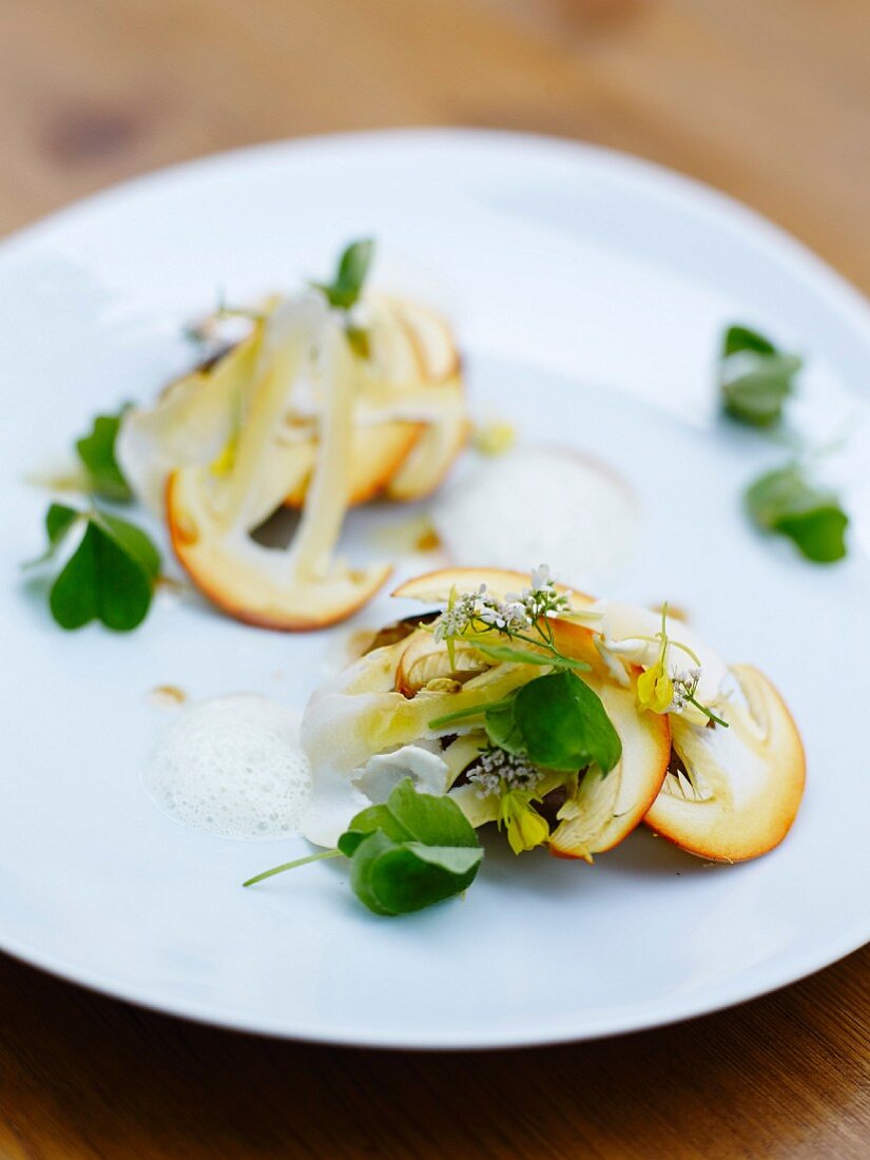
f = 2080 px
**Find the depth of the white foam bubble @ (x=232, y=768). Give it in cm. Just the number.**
48.2

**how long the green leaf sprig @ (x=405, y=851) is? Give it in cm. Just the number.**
5.1

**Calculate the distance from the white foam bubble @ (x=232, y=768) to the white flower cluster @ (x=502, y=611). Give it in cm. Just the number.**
7.6

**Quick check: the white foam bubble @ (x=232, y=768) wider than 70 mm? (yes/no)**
No.

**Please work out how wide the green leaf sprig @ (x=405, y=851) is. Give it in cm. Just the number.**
2.7

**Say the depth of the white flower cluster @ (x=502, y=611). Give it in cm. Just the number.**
45.6

